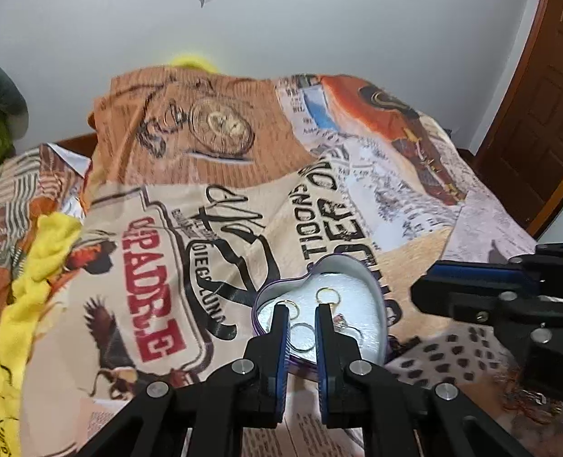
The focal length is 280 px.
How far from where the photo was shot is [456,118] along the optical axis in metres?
1.607

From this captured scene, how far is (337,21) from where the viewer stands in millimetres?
1037

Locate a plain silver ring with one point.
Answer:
(302,336)

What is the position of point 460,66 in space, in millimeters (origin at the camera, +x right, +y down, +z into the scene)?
(1111, -1071, 1284)

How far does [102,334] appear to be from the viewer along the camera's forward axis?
0.550 feet

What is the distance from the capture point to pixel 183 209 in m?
0.373

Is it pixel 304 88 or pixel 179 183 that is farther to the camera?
pixel 304 88

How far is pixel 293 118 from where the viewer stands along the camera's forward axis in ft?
1.914

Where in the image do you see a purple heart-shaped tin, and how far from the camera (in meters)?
(377, 297), 0.199 meters

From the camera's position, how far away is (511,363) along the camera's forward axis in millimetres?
148

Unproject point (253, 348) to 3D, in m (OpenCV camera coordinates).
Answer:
(-0.011, 0.042, 0.091)

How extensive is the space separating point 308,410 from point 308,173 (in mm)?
260

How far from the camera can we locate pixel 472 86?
140.6cm

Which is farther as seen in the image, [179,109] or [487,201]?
[179,109]

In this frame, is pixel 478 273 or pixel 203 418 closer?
pixel 203 418

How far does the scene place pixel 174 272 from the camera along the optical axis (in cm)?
21.6

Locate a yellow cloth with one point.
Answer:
(32, 296)

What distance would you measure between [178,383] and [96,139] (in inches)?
27.60

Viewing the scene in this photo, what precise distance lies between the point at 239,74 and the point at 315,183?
111.0 cm

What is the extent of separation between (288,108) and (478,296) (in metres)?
0.606
